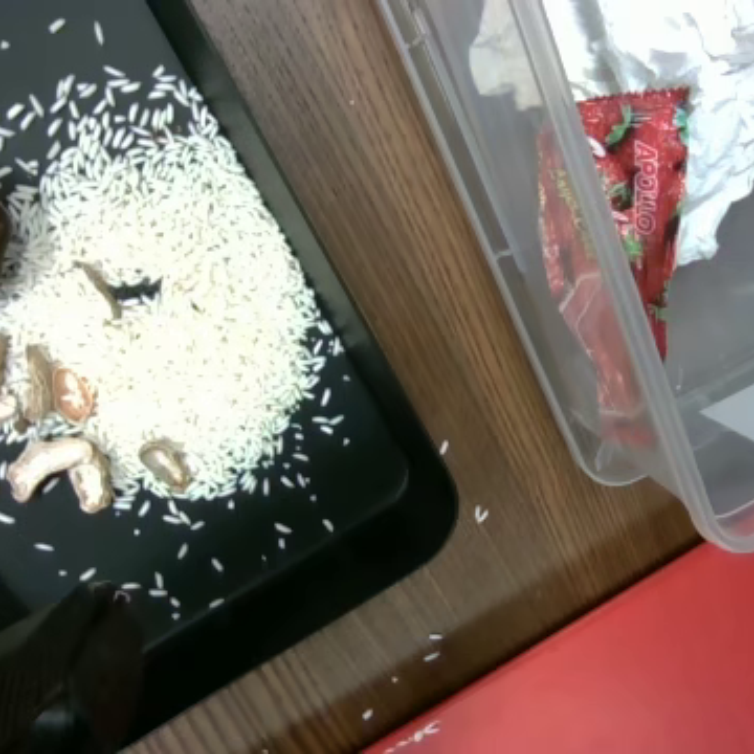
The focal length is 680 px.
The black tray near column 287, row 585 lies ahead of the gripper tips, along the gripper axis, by 139 mm.
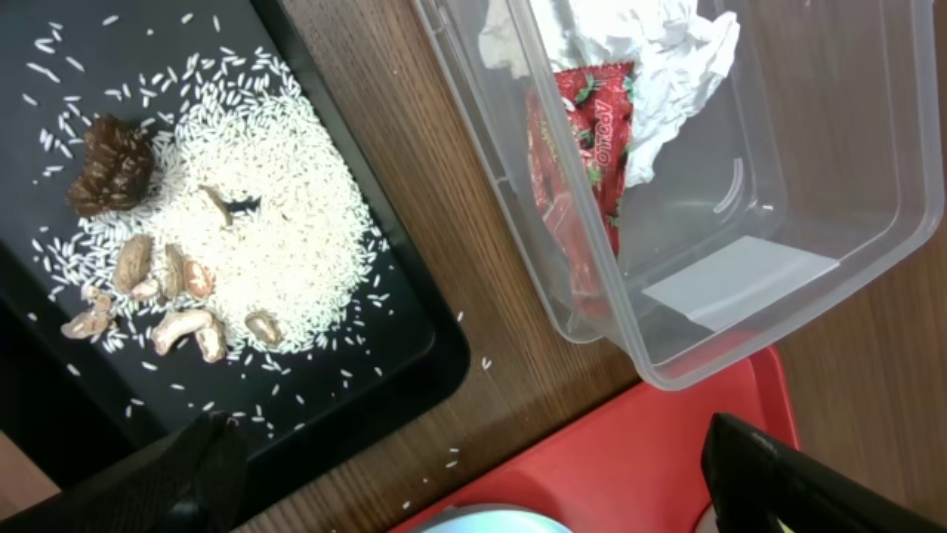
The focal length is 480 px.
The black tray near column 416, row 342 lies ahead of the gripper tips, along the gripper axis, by 163 mm.
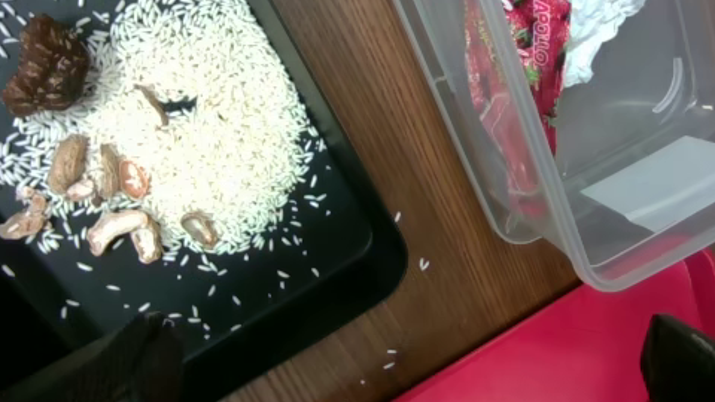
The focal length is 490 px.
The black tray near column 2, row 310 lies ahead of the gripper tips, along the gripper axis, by 103 mm.
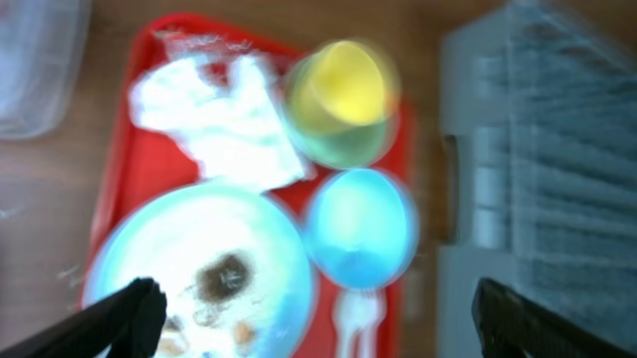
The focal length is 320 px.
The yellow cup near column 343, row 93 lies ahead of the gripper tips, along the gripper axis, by 222 mm.
